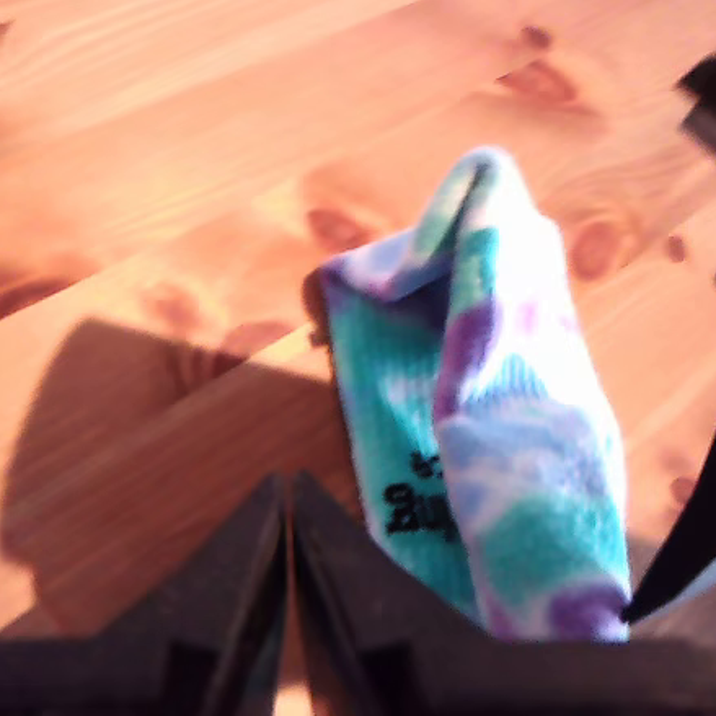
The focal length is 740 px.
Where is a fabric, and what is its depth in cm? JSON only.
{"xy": [488, 457], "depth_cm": 18.9}
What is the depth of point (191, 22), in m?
0.276
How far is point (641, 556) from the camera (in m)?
0.249
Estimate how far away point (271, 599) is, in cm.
10.6
